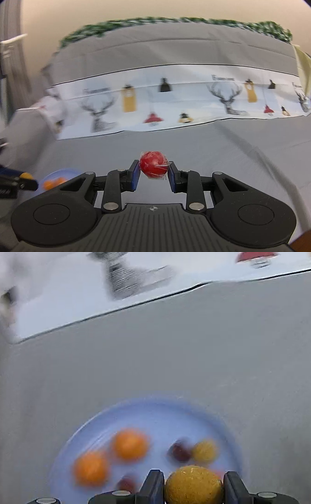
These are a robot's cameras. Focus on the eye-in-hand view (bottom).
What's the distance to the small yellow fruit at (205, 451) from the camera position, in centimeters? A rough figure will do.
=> It's 34 centimeters away.
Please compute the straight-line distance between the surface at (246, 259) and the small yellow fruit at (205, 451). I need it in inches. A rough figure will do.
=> Approximately 16 inches.
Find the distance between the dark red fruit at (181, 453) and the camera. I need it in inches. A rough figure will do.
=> 14 inches.
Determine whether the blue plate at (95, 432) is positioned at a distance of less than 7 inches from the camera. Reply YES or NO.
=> NO
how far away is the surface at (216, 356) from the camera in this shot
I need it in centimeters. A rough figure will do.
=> I'd say 45 centimeters.
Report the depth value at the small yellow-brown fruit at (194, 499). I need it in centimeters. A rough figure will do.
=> About 13 centimeters from the camera.
